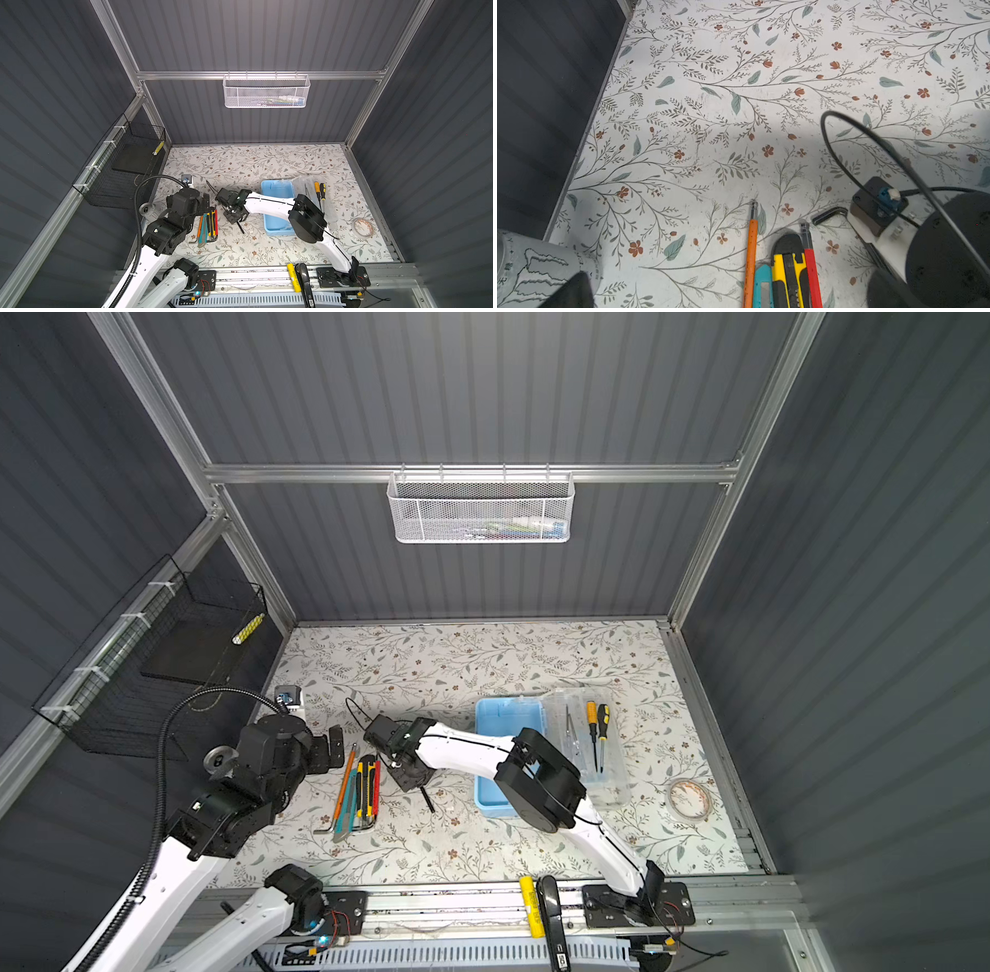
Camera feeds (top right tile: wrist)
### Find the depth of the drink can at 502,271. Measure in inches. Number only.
8.4

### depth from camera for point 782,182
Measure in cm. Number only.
37.3

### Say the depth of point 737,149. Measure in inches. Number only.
15.7

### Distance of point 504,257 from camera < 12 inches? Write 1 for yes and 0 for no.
1

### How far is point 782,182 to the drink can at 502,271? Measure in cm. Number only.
28.9

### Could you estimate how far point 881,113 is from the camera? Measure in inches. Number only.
15.8

